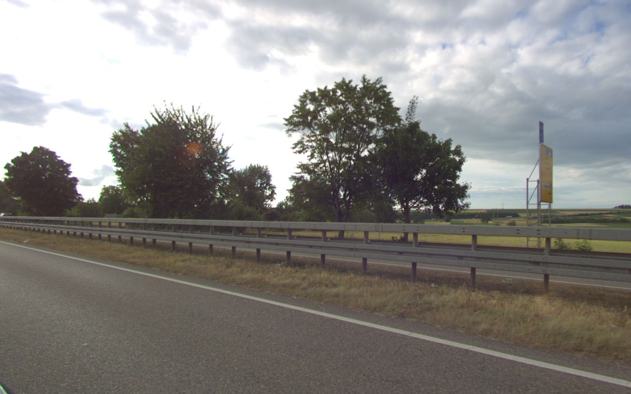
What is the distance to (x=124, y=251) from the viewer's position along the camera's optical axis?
14.4 meters

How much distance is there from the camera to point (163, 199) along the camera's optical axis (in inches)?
1562

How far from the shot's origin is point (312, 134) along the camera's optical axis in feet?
86.1

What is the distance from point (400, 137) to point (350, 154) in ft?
14.9

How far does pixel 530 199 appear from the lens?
17.2 m

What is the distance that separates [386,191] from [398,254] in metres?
14.7

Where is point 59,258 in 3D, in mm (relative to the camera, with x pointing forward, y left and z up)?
(12681, 8177, -1908)

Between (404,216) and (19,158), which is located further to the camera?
(19,158)

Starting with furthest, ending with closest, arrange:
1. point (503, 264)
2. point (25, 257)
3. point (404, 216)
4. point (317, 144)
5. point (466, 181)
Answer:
point (317, 144) > point (404, 216) > point (466, 181) > point (25, 257) > point (503, 264)

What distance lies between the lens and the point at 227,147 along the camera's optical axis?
43286mm

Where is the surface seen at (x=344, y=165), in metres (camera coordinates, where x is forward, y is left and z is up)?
(28.64, -2.14, 2.25)

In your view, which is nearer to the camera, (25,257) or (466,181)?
(25,257)

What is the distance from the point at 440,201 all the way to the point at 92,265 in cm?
1733

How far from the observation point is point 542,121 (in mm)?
17292

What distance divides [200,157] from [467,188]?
24787 millimetres

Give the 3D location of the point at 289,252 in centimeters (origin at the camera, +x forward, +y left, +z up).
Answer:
(1126, 75, -154)

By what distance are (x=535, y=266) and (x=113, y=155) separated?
4288 centimetres

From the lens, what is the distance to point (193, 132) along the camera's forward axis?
37.2 m

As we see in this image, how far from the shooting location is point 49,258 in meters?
12.5

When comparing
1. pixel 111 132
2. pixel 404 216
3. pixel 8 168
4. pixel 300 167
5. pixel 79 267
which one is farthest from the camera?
pixel 8 168

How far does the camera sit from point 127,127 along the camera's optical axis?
41.8m

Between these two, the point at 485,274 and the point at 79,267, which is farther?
the point at 79,267

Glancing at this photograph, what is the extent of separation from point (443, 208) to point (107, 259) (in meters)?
16.8
